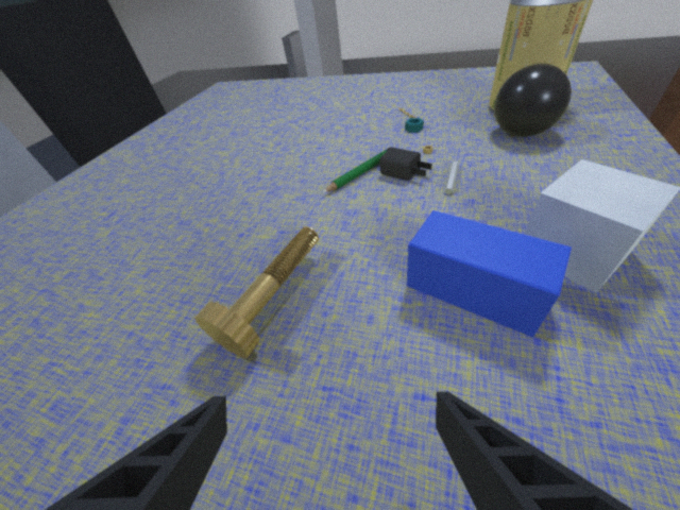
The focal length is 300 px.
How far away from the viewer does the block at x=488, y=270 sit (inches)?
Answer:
6.3 in
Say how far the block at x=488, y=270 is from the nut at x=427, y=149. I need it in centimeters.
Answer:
20.8 cm
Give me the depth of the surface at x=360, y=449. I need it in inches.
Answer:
5.7 in
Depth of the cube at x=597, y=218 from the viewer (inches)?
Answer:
6.5 in
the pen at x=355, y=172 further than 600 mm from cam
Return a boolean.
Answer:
False
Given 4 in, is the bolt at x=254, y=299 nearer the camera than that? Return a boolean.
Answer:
False
